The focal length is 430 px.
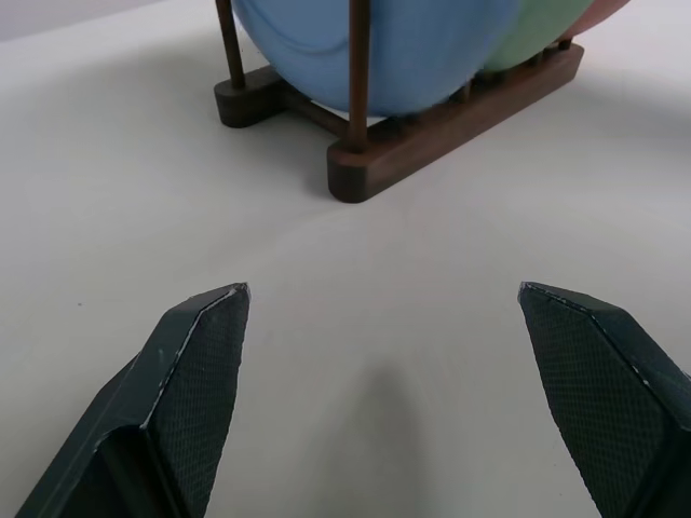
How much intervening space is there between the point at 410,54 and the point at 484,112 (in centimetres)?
8.5

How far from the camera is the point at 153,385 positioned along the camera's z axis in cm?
6.1

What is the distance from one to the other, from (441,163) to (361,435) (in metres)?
0.14

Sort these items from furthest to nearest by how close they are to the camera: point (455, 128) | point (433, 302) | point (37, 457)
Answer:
point (455, 128)
point (433, 302)
point (37, 457)

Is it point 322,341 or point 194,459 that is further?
point 322,341

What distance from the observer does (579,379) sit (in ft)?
0.26

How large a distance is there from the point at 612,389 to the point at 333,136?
0.635 ft

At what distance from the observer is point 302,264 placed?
16.3 cm

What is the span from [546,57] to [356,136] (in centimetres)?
16.2

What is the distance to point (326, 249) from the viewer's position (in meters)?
0.17

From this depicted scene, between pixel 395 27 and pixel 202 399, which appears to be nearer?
pixel 202 399

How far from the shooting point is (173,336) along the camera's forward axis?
0.230 ft

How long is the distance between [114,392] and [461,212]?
0.513 feet

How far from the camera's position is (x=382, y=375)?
0.13m

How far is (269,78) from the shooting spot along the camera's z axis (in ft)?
0.79

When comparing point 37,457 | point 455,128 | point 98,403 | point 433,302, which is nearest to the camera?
point 98,403

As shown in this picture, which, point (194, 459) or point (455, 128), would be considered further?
point (455, 128)

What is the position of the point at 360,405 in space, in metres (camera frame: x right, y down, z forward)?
(0.004, 0.042, 0.123)

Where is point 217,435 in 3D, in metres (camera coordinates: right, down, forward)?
(-0.023, 0.032, 0.077)

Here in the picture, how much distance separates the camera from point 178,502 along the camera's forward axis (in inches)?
2.47

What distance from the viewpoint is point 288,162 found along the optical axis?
0.21 m

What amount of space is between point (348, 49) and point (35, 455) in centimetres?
16.6

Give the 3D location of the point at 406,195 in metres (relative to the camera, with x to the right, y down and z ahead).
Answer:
(0.028, -0.030, 0.195)
